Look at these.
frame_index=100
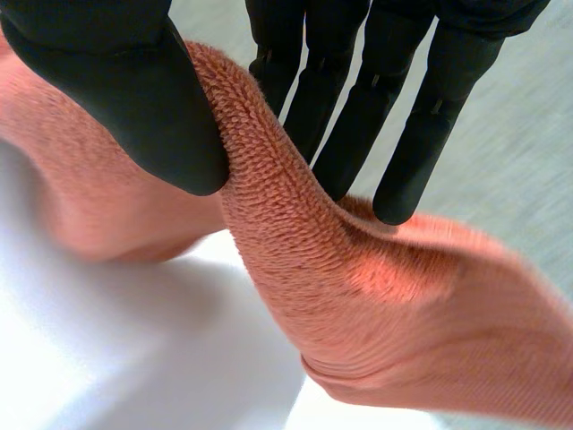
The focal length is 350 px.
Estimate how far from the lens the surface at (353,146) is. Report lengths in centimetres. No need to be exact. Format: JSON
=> {"answer_cm": 13}
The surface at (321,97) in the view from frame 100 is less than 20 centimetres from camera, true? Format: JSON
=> {"answer": true}
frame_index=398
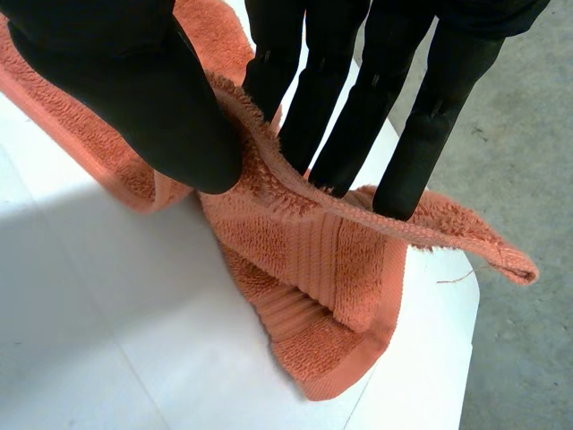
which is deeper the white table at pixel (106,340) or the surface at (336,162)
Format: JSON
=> {"answer": "white table at pixel (106,340)"}
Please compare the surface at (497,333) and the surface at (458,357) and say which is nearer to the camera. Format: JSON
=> {"answer": "surface at (458,357)"}
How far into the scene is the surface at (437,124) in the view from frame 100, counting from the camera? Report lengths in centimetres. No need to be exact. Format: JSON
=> {"answer_cm": 12}
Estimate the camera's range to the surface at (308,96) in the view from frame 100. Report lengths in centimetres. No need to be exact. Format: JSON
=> {"answer_cm": 13}
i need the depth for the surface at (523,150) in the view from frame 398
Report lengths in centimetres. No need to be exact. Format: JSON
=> {"answer_cm": 50}
